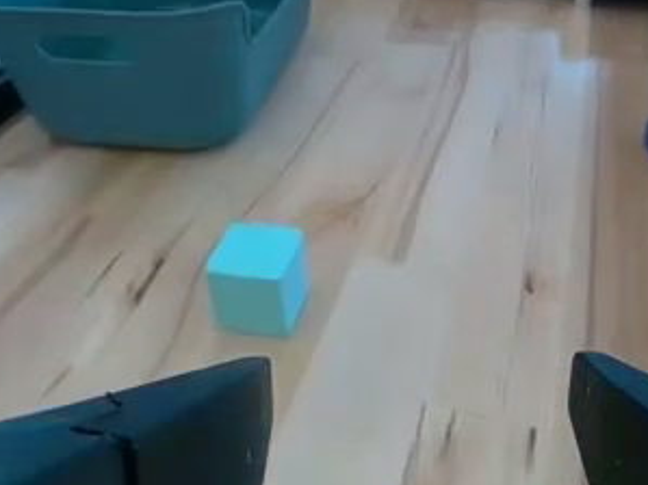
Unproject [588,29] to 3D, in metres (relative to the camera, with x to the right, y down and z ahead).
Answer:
(0.177, -0.143, 0.467)

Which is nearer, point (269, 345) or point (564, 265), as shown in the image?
point (269, 345)

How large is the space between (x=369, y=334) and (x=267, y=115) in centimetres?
17.5

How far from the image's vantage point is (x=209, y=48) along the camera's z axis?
0.32 meters

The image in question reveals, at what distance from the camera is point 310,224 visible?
31.9 centimetres

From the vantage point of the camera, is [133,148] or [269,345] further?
[133,148]

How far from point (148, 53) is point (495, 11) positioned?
276 millimetres

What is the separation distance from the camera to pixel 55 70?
0.34 meters

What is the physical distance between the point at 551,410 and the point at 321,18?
0.35 m

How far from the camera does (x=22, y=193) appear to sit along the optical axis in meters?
0.35

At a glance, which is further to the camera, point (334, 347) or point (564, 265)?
point (564, 265)

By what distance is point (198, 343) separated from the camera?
26.7 cm

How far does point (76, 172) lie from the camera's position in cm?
36.2

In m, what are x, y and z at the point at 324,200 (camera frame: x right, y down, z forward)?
(0.000, -0.020, 0.332)

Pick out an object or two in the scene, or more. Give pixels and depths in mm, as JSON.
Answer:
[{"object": "cyan cube", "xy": [256, 276], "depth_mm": 250}]

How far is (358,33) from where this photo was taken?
477 millimetres

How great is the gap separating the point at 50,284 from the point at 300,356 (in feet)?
0.37

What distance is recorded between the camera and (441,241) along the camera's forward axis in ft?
1.00
